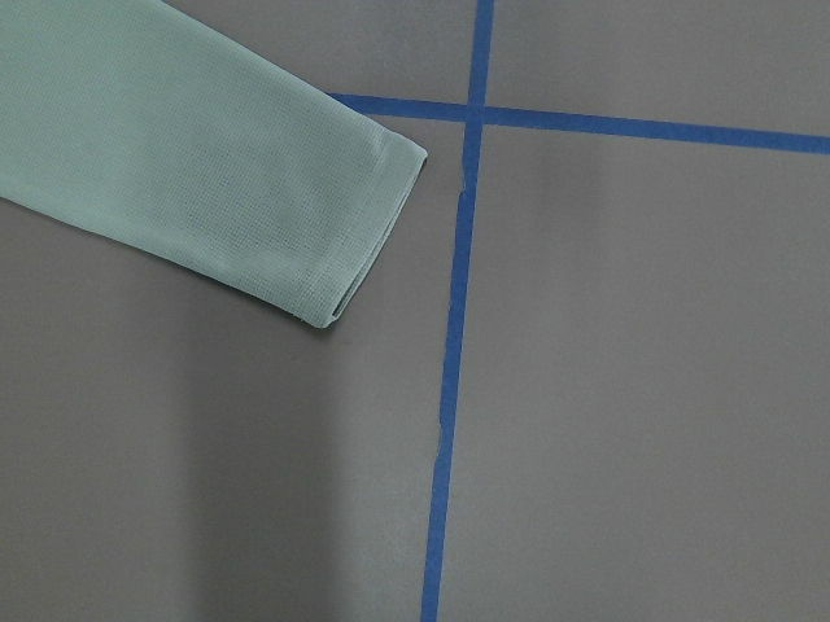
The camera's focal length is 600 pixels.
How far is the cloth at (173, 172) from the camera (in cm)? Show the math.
Real span ~ 13.0 cm
Endpoints: (142, 248), (229, 39)
Apparent span = sqrt((229 - 142)**2 + (248 - 39)**2) = 226 px
Distance = focal length * real span / apparent span = 600 * 13.0 / 226 = 34.5 cm
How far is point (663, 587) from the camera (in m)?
0.36
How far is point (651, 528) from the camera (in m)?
0.36
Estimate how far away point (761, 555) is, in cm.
36.2
